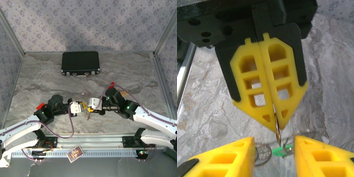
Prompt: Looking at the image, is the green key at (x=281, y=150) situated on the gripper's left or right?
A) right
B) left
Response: A

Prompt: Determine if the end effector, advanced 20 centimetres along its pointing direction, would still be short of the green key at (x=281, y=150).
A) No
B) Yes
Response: A

